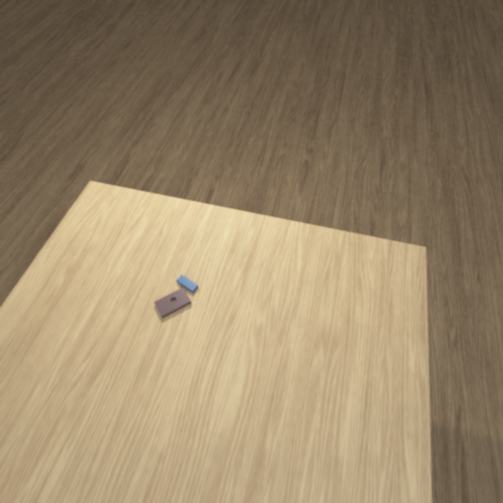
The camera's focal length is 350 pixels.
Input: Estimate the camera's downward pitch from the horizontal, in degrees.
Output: ~57 degrees.
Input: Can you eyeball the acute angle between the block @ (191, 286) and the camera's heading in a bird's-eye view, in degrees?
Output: ~54 degrees.
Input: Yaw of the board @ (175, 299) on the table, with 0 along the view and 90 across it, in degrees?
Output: ~59 degrees.
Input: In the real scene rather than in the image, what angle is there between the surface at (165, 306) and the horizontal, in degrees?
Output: ~1 degree.
